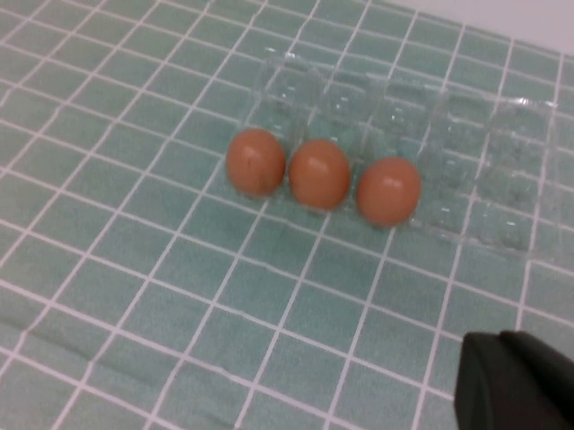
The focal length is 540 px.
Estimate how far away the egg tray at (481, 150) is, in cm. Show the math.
Real size ≈ 25.5 cm
Edge pixels: (240, 120), (558, 184)
Size in pixels = sqrt((558 - 240)^2 + (184 - 120)^2) = 324 px
Depth = focal length * real size / size in pixels = 540 * 25.5 / 324 = 42.5 cm
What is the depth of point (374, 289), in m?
0.366
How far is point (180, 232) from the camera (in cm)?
38.4
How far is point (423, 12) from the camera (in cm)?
53.5
